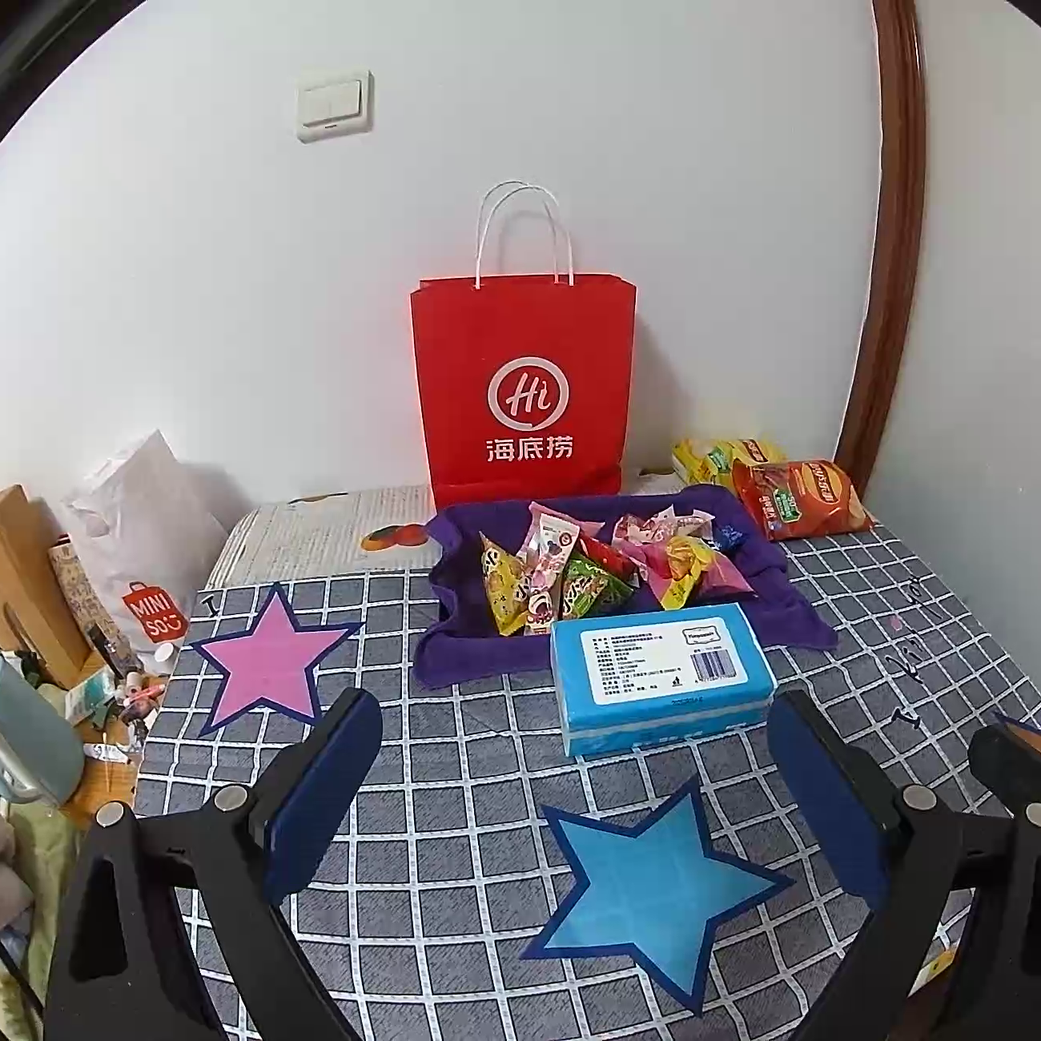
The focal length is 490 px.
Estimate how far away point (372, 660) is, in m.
0.40
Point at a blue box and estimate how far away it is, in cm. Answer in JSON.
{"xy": [656, 677], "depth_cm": 33.3}
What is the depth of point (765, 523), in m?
0.54
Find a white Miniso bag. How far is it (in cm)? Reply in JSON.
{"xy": [162, 522], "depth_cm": 44.2}
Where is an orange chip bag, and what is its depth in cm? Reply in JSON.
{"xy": [793, 500], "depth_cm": 55.9}
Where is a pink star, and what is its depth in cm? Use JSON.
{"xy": [269, 663], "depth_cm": 38.6}
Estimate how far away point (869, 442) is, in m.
0.74
